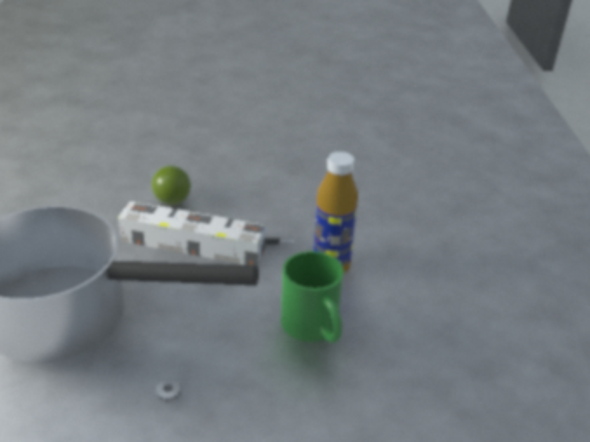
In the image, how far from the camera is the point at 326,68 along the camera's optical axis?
56.80 inches

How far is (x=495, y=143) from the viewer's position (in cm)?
122.4

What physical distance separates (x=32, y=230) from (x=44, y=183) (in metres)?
0.218

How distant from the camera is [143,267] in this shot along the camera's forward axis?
77.1 cm

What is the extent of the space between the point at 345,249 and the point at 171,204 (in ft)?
0.904

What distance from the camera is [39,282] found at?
888 mm

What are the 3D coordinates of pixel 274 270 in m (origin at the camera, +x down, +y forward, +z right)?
(0.065, 0.932, -0.027)

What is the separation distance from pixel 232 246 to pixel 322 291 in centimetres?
18.3

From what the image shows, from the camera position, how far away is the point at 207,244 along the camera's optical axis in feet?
3.061

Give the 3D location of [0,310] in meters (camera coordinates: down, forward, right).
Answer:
(0.093, 0.742, -0.307)

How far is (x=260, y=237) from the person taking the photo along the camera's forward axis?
92.1 centimetres

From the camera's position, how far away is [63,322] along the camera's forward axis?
0.762 m

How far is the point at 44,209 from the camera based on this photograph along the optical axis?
864 millimetres

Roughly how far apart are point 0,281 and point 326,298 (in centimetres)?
40.3

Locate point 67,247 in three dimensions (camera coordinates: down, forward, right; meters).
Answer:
(0.034, 0.899, -0.287)

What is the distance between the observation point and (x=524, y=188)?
3.654 ft
